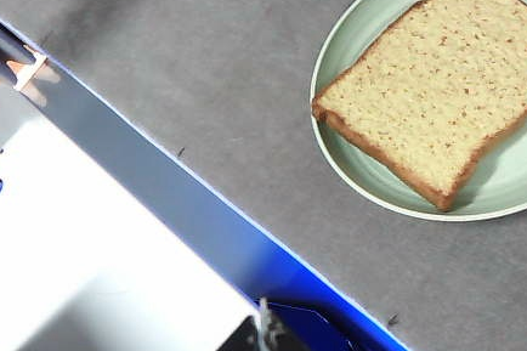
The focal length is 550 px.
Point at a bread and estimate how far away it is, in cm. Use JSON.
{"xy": [455, 73], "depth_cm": 35.8}
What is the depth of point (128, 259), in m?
0.436
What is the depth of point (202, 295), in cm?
40.4
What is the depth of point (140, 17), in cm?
51.1
